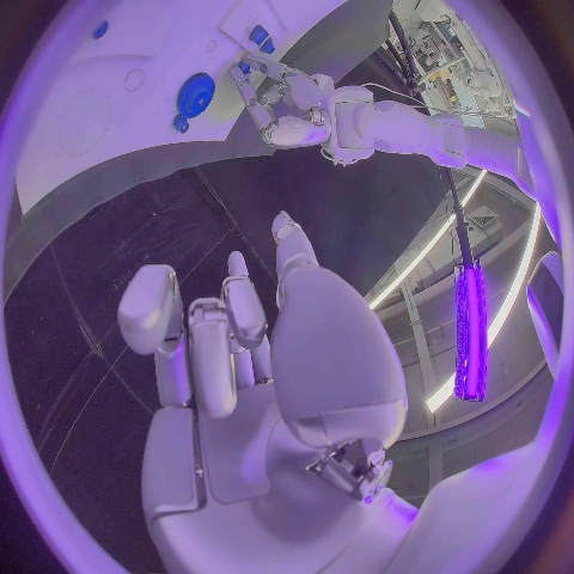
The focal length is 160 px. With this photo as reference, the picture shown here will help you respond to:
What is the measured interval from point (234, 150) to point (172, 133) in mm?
247

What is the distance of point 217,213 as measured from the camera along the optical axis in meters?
0.83

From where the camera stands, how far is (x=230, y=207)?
84.6 centimetres

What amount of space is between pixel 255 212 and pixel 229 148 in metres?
0.49

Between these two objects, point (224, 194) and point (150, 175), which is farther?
point (224, 194)

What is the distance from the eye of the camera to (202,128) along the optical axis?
0.23 meters

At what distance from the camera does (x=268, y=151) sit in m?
0.60

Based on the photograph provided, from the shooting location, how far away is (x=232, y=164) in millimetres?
717

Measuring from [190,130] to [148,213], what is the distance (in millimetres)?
546

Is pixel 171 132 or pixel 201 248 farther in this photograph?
pixel 201 248

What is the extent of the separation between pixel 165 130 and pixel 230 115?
0.495 feet

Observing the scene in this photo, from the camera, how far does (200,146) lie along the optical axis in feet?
0.88

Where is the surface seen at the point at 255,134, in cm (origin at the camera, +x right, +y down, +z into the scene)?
(-8.0, -37.0, 40.6)

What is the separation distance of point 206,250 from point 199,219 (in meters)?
0.14

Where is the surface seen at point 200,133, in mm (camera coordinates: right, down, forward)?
(-156, -236, 235)

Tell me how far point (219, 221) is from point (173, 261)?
0.31 m

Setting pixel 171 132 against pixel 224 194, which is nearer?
pixel 171 132

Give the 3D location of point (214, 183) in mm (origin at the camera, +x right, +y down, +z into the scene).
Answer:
(-366, -451, 774)

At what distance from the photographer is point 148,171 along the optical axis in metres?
0.20

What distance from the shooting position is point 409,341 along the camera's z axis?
80.59 inches

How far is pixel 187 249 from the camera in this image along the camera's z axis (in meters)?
0.69
